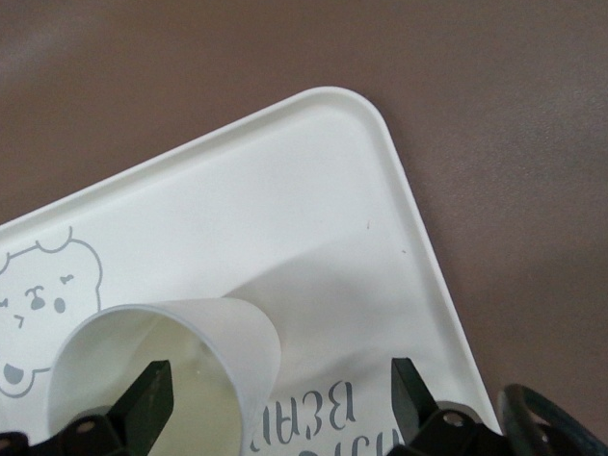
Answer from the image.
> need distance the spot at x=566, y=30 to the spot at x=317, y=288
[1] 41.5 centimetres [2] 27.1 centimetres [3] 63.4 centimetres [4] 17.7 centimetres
[4]
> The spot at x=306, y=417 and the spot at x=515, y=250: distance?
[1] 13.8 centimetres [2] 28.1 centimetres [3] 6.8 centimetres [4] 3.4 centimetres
[1]
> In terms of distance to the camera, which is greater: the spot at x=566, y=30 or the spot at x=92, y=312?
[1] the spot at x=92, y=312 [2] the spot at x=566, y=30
[1]
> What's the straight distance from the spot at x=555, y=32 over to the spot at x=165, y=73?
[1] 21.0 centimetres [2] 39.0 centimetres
[1]
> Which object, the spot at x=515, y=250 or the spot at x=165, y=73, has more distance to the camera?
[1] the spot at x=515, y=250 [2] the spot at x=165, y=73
[2]
